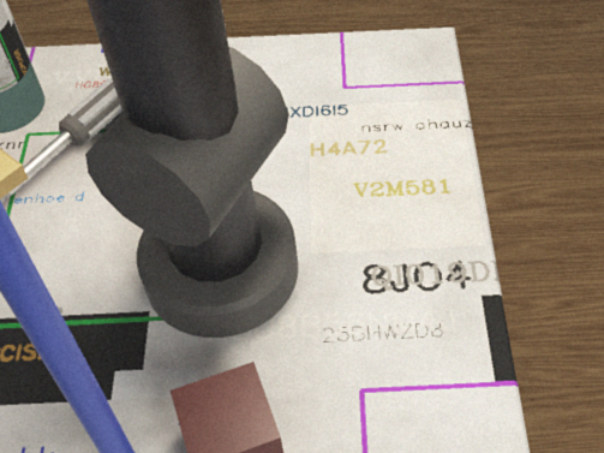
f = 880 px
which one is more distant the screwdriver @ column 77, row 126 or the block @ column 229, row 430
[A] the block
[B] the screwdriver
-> B
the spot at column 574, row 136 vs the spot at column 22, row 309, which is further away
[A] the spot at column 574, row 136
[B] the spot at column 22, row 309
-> A
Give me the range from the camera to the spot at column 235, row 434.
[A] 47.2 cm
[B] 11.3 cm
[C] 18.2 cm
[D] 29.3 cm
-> A
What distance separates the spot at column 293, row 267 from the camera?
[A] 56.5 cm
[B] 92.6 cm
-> A
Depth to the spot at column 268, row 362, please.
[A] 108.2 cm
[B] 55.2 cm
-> B
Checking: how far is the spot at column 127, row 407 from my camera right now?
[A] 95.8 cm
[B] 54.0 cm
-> B
